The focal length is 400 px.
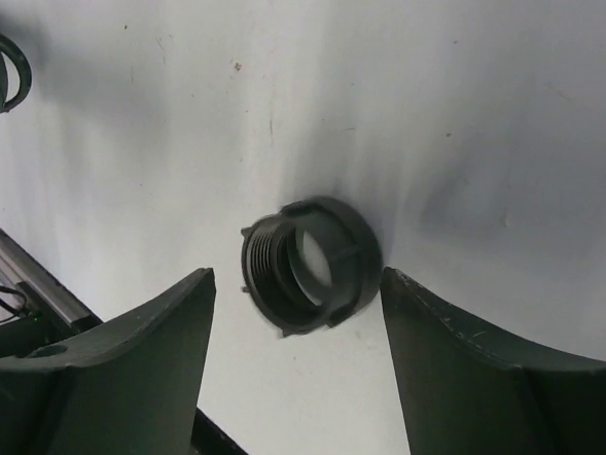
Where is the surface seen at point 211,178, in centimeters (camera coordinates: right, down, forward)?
(-5.5, -3.0, 23.8)

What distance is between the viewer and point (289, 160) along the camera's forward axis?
0.648ft

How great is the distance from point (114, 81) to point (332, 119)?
189 millimetres

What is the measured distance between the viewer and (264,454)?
0.28 m

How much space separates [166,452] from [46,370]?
0.06 m

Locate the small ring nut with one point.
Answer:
(312,264)

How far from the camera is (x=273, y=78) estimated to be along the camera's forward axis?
19.2 cm

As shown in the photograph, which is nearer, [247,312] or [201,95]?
[201,95]

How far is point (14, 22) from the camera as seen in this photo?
1.217ft

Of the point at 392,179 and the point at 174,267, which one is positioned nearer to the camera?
the point at 392,179

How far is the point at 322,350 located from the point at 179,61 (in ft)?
0.60

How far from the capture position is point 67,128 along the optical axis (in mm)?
348

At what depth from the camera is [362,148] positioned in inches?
6.78

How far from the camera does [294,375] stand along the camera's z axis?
23.6 cm

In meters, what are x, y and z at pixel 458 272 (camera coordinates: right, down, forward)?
(0.061, 0.017, 0.159)

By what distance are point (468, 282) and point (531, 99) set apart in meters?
0.07

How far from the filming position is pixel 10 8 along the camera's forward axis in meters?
0.37

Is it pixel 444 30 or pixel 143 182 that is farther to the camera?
pixel 143 182
